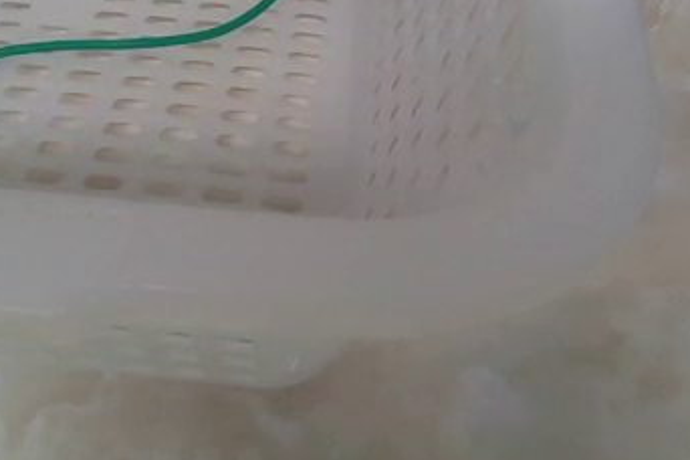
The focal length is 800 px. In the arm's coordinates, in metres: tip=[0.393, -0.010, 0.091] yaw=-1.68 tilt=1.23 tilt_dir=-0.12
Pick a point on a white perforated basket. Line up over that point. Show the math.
White perforated basket: pixel (505, 249)
Where the gripper would land: (348, 433)
Gap right in the picture ~ 0.015 m
Gap up in the picture ~ 0.010 m
Picture right, in the arm's axes = (cos(yaw), sin(yaw)) = (cos(-1.68), sin(-1.68)) = (-0.109, -0.994)
Picture up, in the arm's axes = (-sin(yaw), cos(yaw)) = (0.994, -0.109)
Move = gap right * picture right + gap up * picture up = 0.015 * (-0.109, -0.994) + 0.010 * (0.994, -0.109) = (0.008, -0.016) m
Target = tip + move = (0.393, -0.010) + (0.008, -0.016) = (0.401, -0.026) m
Length of the move = sqrt(0.008**2 + (-0.016)**2) = 0.018 m
Already lined up (within 0.02 m)? 0.018 < 0.02, so yes
